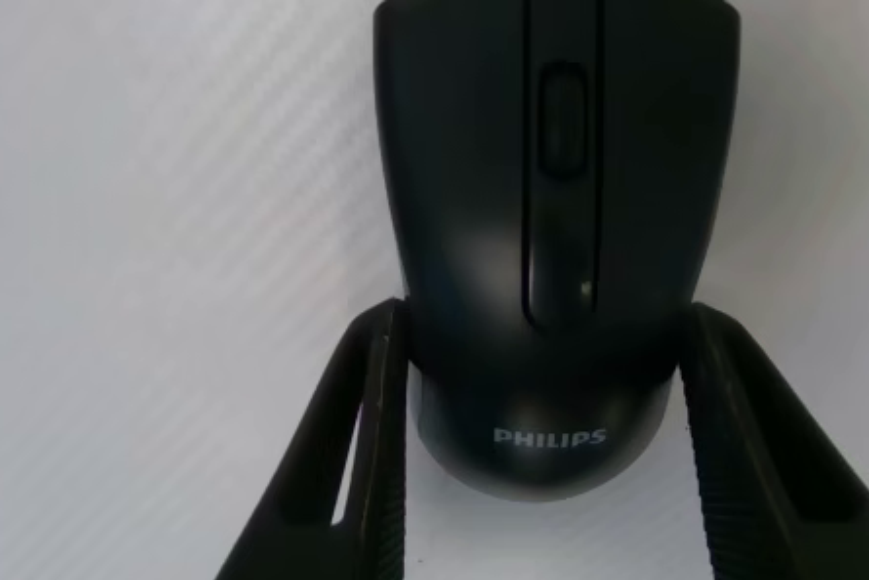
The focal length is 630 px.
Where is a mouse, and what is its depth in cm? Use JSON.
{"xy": [553, 100], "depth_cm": 9.4}
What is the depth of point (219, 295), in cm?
13.4
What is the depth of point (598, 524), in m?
0.165
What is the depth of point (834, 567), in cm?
7.2
